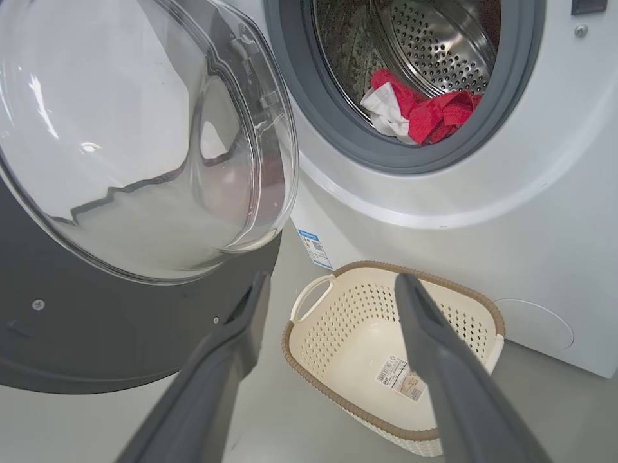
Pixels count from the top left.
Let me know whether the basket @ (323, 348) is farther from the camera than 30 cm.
Yes.

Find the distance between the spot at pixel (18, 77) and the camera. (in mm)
199 mm or so.

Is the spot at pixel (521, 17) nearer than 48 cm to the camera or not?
Yes.

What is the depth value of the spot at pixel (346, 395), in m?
The camera is 0.514 m from the spot at pixel (346, 395).

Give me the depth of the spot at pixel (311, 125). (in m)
The camera is 0.504 m from the spot at pixel (311, 125).

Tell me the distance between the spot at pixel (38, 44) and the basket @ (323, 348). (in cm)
About 52.2 cm, straight-line.

